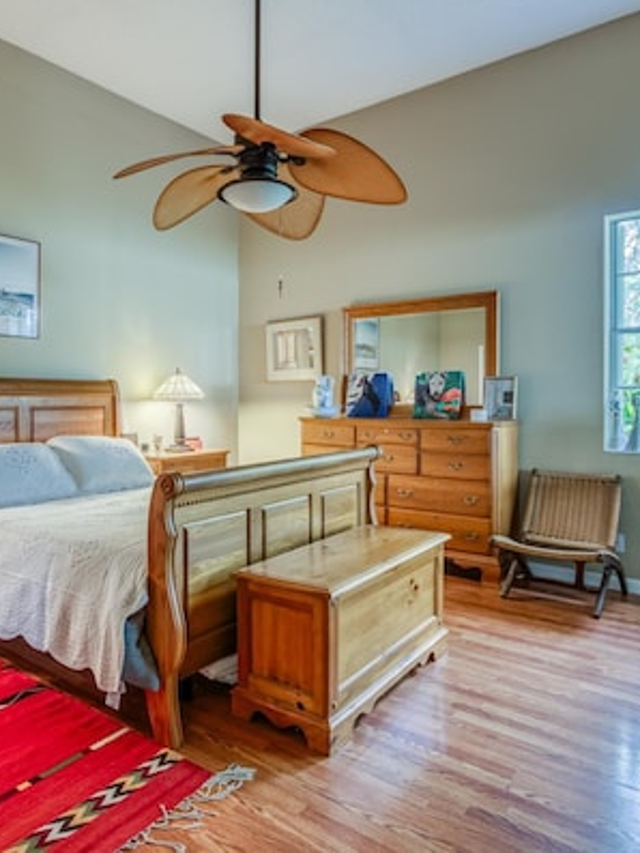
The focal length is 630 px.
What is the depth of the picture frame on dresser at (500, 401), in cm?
431.2
